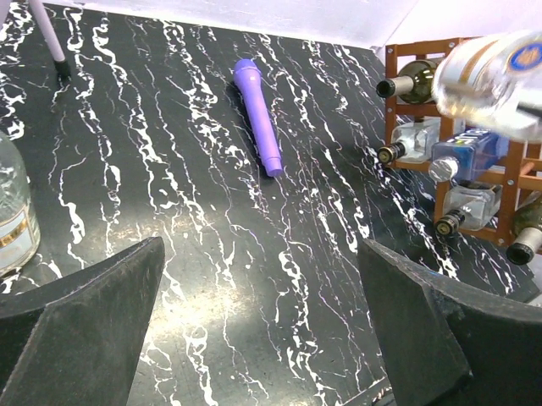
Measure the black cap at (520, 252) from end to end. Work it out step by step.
True size ≈ 3.0 cm
Opposite edges: (511, 262), (528, 245)
Size in the image = sqrt((528 - 511)^2 + (262 - 245)^2) = 24 px
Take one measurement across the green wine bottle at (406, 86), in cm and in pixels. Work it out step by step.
True size ≈ 6.4 cm
Opposite edges: (406, 64), (406, 102)
Size in the image = 102 - 64 = 38 px
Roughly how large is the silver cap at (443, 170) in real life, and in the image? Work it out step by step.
True size ≈ 3.6 cm
Opposite edges: (443, 156), (443, 181)
Size in the image = 181 - 156 = 25 px
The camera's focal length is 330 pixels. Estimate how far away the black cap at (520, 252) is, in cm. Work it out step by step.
Distance from the camera = focal length * true size / size in the image = 330 * 3.0 / 24 = 41.2 cm
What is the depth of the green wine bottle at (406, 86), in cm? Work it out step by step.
Distance from the camera = focal length * true size / size in the image = 330 * 6.4 / 38 = 55.6 cm
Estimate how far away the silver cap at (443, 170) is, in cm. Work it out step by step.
Distance from the camera = focal length * true size / size in the image = 330 * 3.6 / 25 = 47.5 cm
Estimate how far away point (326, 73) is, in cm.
77.0
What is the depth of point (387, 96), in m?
0.52
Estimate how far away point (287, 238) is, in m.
0.49
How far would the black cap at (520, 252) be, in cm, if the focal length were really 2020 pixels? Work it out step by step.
Distance from the camera = focal length * true size / size in the image = 2020 * 3.0 / 24 = 252.5 cm
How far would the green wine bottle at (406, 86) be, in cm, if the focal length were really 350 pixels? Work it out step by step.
Distance from the camera = focal length * true size / size in the image = 350 * 6.4 / 38 = 58.9 cm
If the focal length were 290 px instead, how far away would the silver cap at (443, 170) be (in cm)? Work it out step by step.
Distance from the camera = focal length * true size / size in the image = 290 * 3.6 / 25 = 41.8 cm
